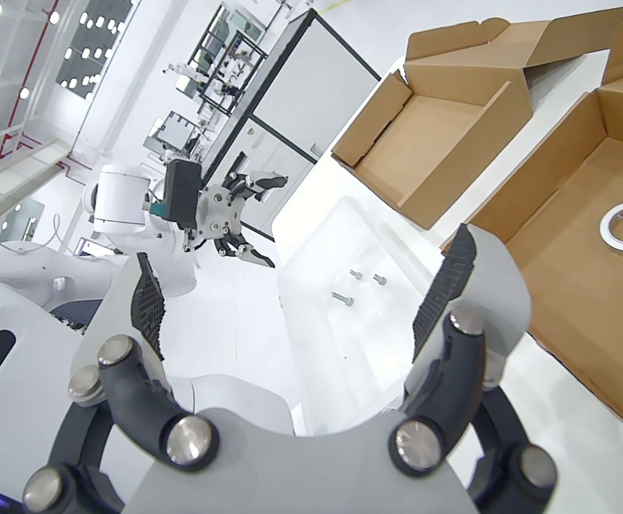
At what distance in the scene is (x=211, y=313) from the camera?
115.36 inches

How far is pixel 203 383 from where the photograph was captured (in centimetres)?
52.1

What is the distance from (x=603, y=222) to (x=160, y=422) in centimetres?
36.5

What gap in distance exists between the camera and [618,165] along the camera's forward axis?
10.94 inches

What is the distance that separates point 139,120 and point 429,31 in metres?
5.763

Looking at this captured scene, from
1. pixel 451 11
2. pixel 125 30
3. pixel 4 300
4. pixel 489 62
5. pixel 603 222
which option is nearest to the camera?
pixel 603 222

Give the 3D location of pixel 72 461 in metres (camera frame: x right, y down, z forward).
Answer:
(-0.053, 0.046, 0.066)

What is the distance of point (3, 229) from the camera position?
15.507ft

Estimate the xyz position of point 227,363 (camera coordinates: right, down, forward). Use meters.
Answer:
(-0.632, 0.779, 2.246)

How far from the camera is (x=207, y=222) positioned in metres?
0.400

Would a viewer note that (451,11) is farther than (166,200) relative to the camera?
Yes

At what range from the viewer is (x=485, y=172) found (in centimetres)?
40.9

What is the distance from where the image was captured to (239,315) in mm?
2444

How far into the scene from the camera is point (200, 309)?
3198 millimetres

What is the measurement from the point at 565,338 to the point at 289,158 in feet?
3.392

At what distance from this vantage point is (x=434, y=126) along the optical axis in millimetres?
529

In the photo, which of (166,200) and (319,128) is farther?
(319,128)

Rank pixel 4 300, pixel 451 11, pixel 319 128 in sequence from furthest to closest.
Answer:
1. pixel 451 11
2. pixel 319 128
3. pixel 4 300

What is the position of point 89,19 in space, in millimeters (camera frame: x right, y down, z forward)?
(-3467, -3667, 4172)

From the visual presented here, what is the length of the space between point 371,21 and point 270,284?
3.066m

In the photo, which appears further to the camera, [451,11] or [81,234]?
[81,234]

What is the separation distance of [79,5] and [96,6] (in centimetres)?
23.4

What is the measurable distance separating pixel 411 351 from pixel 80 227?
637.9 centimetres
